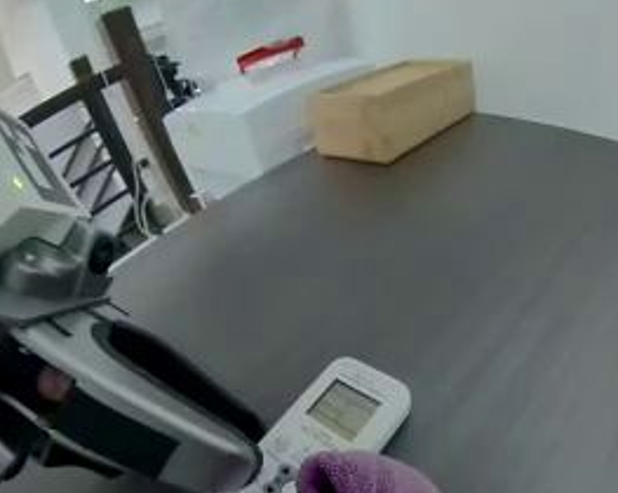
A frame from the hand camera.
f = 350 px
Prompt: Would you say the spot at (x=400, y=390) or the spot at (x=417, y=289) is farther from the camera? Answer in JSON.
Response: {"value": "spot at (x=417, y=289)"}

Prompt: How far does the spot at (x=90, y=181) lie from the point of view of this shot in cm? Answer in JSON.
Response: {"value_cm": 239.8}

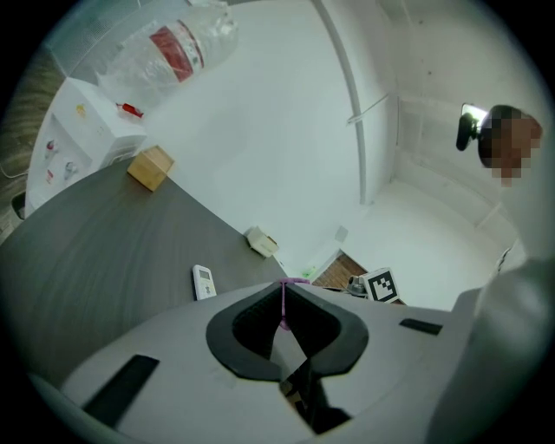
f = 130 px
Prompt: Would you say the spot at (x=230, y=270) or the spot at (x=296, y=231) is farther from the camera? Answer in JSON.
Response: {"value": "spot at (x=296, y=231)"}

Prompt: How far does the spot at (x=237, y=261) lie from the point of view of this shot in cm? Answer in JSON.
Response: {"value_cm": 53.7}

